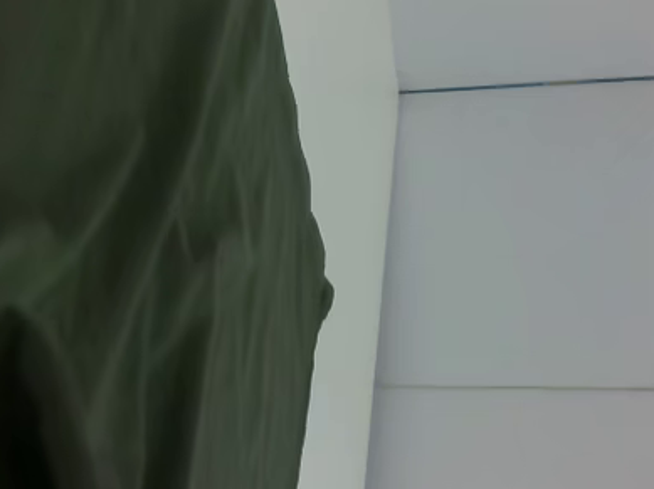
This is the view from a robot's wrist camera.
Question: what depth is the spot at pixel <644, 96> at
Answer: 118.9 centimeters from the camera.

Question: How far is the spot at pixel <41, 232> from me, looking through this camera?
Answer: 27.8 centimeters from the camera.

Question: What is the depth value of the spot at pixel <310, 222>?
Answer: About 66.9 centimeters from the camera.

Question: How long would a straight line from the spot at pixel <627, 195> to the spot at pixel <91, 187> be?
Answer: They're about 90.0 centimeters apart.

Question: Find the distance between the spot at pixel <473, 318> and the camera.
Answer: Close to 107.5 centimeters.

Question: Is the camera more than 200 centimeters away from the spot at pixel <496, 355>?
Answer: No.

